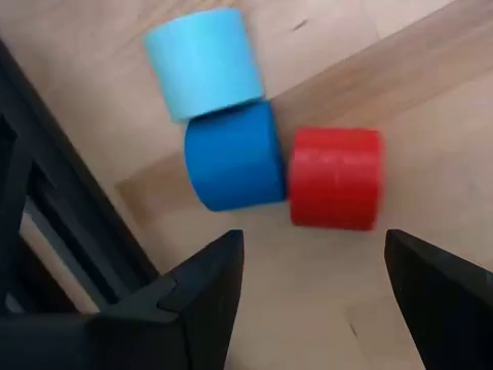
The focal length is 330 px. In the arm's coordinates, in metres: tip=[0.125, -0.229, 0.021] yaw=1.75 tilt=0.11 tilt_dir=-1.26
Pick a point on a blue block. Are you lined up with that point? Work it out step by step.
Blue block: pixel (235, 168)
Going straight down, the gripper lands at: (312, 231)
Offset right in the picture ≈ -0.026 m
Offset up in the picture ≈ 0.024 m
Picture right, in the arm's axes = (cos(yaw), sin(yaw)) = (cos(1.75), sin(1.75)) = (-0.178, 0.984)
Picture up, in the arm's axes = (-sin(yaw), cos(yaw)) = (-0.984, -0.178)
Move = offset right × picture right + offset up × picture up = -0.026 × (-0.178, 0.984) + 0.024 × (-0.984, -0.178) = (-0.019, -0.030) m
Goal = tip + move = (0.125, -0.229) + (-0.019, -0.030) = (0.106, -0.259) m
Distance to move = √((-0.019)² + (-0.030)²) = 0.036 m
Lined up (within 0.02 m)? 0.036 ≥ 0.02, so no
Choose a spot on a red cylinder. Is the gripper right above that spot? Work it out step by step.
Red cylinder: pixel (336, 163)
Going straight down, the gripper lands at: (312, 231)
Offset right in the picture ≈ 0.007 m
Offset up in the picture ≈ 0.027 m
Picture right, in the arm's axes = (cos(yaw), sin(yaw)) = (cos(1.75), sin(1.75)) = (-0.178, 0.984)
Picture up, in the arm's axes = (-sin(yaw), cos(yaw)) = (-0.984, -0.178)
Move = offset right × picture right + offset up × picture up = 0.007 × (-0.178, 0.984) + 0.027 × (-0.984, -0.178) = (-0.028, 0.002) m
Goal = tip + move = (0.125, -0.229) + (-0.028, 0.002) = (0.097, -0.227) m
Distance to move = √((-0.028)² + 0.002²) = 0.028 m
Lined up (within 0.02 m)? 0.028 ≥ 0.02, so no
